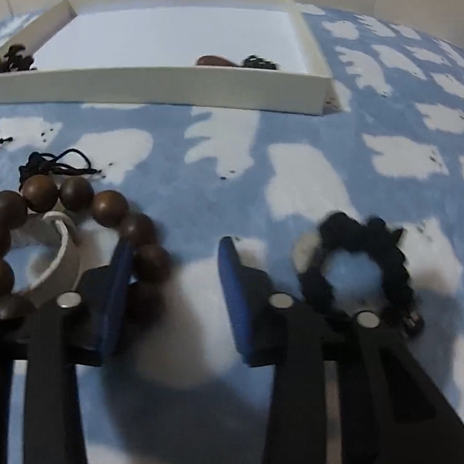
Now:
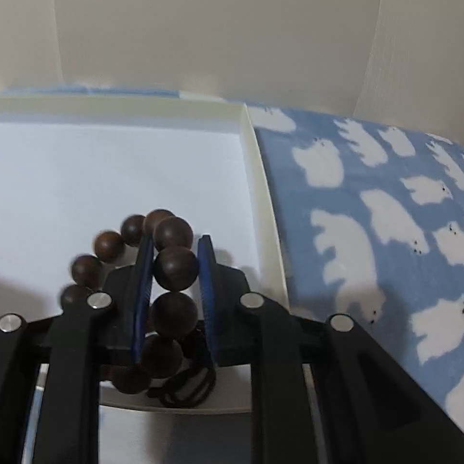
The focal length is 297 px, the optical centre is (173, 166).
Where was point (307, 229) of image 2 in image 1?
[333, 53]
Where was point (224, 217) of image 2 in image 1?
[277, 42]
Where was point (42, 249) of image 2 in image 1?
[159, 54]
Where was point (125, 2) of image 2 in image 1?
out of view
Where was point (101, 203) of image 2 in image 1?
[196, 35]
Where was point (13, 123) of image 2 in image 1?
[116, 11]
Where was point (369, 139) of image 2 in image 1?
[382, 27]
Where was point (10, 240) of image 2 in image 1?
[134, 53]
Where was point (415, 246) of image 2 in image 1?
[416, 76]
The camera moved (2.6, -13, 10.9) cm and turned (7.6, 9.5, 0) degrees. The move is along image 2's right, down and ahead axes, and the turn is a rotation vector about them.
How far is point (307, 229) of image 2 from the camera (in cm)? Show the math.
In image 1: (333, 53)
Lens distortion: too large to triangulate
Estimated depth ≈ 19.8 cm
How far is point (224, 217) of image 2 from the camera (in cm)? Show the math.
In image 1: (277, 42)
Lens distortion: too large to triangulate
Estimated depth ≈ 20.6 cm
